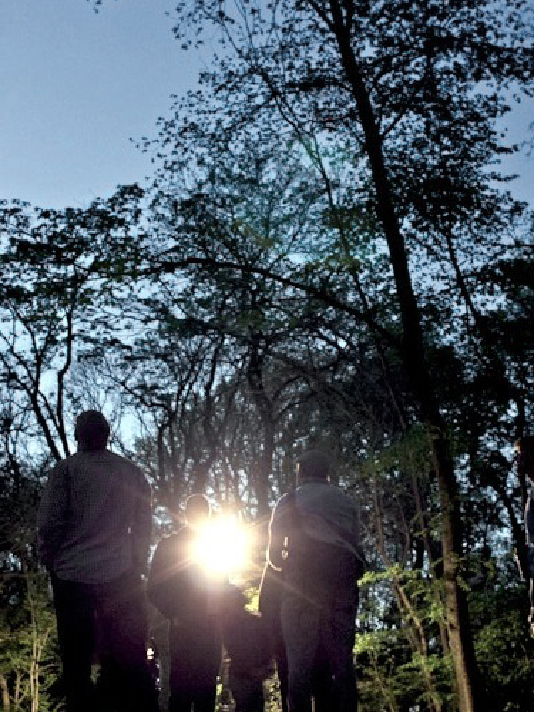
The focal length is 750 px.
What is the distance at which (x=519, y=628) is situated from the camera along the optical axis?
11.8 metres

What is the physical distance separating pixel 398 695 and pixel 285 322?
377 inches

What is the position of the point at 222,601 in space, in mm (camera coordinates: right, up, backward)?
(-419, -2325, -6976)

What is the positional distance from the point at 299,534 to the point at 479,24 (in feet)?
29.3

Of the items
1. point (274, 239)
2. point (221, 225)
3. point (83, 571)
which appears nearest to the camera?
point (83, 571)

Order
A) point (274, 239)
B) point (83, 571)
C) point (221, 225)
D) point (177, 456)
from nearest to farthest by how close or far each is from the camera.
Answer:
point (83, 571), point (274, 239), point (221, 225), point (177, 456)

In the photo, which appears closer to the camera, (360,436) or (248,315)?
(248,315)

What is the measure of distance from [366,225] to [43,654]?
72.1 ft

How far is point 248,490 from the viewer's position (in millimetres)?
27218

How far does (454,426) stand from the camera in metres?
9.66

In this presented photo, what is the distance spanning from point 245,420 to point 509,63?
1796 centimetres

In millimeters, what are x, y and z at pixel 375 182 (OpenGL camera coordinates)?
(1596, 2544, -11226)

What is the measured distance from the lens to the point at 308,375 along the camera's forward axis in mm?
22969

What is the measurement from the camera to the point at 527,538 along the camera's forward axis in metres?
5.78

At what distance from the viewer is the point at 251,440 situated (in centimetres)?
2757

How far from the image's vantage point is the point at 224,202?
20.6m

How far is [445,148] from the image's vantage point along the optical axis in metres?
12.3

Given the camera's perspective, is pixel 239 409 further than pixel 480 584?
Yes

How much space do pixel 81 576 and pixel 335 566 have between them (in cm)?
195

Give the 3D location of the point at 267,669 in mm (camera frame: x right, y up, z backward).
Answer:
(-1, -3246, -7573)

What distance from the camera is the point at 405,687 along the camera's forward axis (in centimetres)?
1447

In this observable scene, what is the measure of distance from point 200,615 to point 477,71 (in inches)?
358

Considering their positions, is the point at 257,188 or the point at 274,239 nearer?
the point at 274,239
